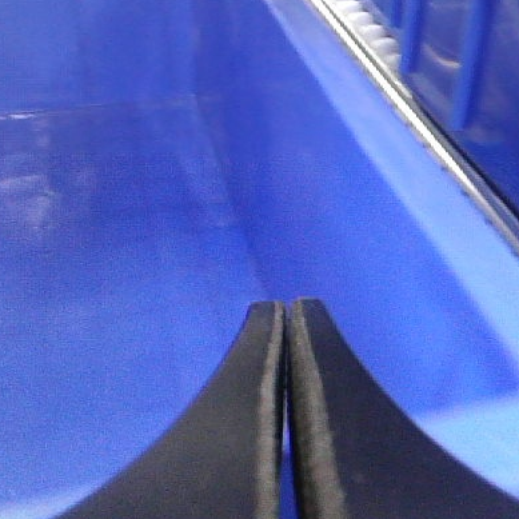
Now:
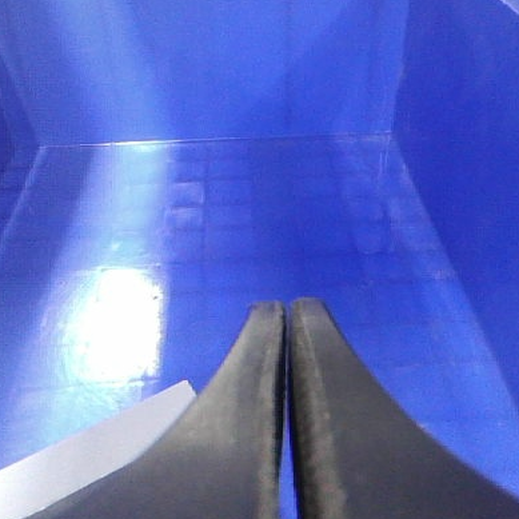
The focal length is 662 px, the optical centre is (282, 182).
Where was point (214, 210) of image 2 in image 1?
[8, 182]
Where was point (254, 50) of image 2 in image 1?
[41, 19]
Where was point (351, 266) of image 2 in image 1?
[143, 223]
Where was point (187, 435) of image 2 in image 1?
on the gripper
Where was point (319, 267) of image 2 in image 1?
[111, 228]
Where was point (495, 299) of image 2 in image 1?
[261, 238]
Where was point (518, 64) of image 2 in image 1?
[250, 21]
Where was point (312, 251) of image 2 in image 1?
[106, 213]
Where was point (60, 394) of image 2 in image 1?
out of view
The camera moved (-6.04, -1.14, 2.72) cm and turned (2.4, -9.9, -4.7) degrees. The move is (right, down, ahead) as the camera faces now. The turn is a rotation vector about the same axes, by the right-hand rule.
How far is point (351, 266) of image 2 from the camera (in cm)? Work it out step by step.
In image 1: (143, 223)
Lens distortion: small
Without the rotation = (143, 223) rotated by (-2.4, 9.9, 4.7) degrees = (255, 243)
Parallax in x = 255 - 351 = -96 px
Pixels from centre = 255 - 282 = -27 px
Depth = (focal length * move right - pixels from centre * move ahead) / parallax = (662 * (-6.04) - (-27) * 2.72) / (-96) = (-3998.48 - (-73.44)) / (-96) = -3925.04 / (-96) = 40.9 cm
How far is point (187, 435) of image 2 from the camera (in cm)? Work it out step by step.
In image 1: it moves with the camera, so can't triangulate
Depth by eye ≈ 7.5 cm
